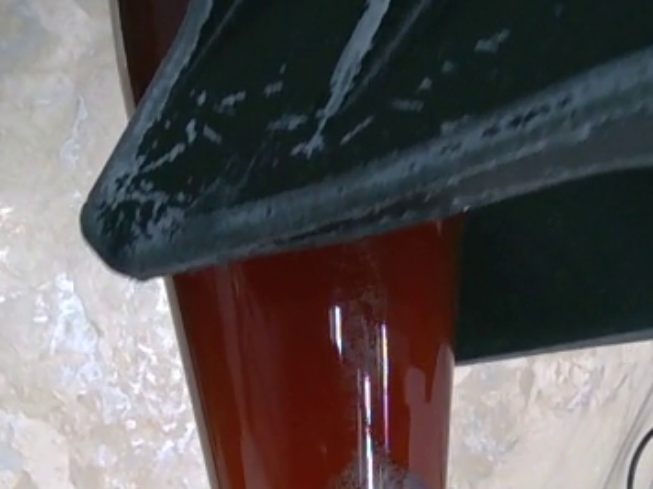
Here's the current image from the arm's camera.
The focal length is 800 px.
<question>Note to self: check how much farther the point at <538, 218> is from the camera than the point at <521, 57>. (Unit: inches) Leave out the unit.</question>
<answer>3.7</answer>
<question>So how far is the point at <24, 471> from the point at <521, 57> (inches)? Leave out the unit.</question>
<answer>11.3</answer>
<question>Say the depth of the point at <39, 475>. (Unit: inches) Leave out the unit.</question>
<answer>12.1</answer>
